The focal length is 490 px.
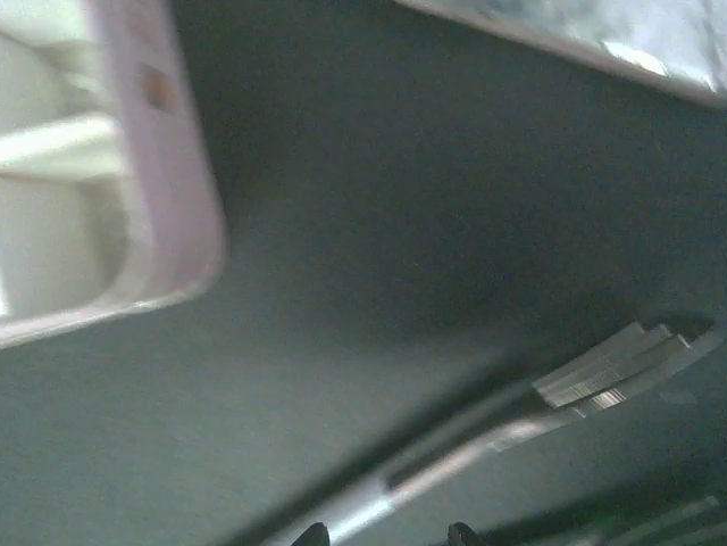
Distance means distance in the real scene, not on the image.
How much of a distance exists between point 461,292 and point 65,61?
0.161m

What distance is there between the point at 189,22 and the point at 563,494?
8.46 inches

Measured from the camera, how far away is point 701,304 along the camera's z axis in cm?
17.3

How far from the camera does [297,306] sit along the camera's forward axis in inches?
6.91

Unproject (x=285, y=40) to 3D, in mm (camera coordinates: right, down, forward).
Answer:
(-27, -81, 171)

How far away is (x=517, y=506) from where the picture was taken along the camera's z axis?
178mm

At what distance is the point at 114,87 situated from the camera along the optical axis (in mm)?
118

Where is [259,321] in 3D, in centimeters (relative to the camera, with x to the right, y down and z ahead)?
(-3.7, 1.7, 17.6)

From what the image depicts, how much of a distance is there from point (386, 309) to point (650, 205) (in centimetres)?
10.1

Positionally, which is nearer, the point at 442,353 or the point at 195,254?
the point at 195,254

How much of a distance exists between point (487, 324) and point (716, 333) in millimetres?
84

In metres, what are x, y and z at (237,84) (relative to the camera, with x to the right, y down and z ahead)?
(-0.043, -0.065, 0.172)

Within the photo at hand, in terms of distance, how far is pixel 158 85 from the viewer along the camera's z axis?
0.480 ft

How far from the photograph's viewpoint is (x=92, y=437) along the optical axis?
0.588 feet

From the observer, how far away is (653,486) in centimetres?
17.6

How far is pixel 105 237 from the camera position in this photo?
0.175m

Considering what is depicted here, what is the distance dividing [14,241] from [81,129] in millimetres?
39

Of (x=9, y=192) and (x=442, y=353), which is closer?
(x=9, y=192)

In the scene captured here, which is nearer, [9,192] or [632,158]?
[9,192]

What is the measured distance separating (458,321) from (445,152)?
6.0 cm

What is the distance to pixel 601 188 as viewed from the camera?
172 millimetres
